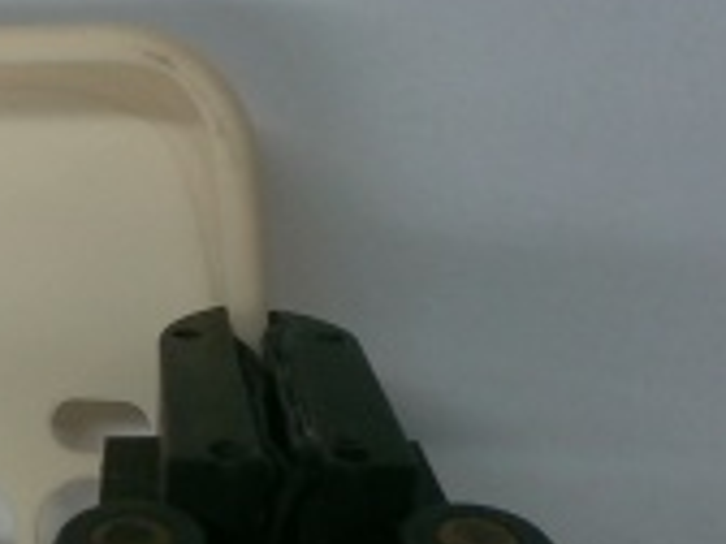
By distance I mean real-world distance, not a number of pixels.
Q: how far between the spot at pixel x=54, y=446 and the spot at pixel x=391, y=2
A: 2.6 in
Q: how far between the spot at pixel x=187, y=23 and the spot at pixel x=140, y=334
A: 1.6 in
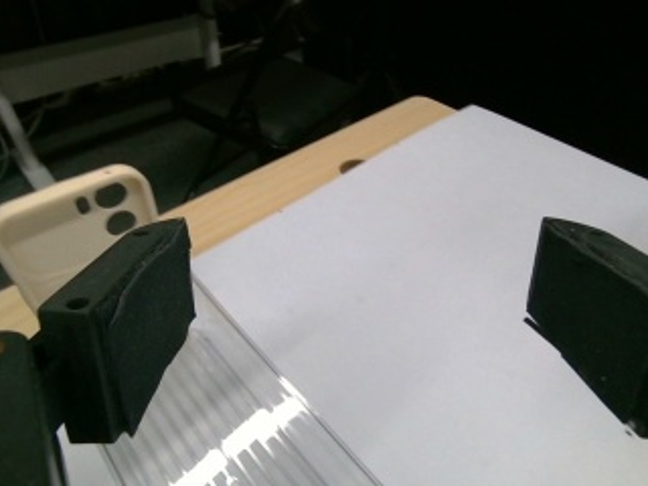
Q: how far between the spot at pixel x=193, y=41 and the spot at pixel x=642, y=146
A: 58.8 in
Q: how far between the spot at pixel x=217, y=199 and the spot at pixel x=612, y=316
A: 18.9 in
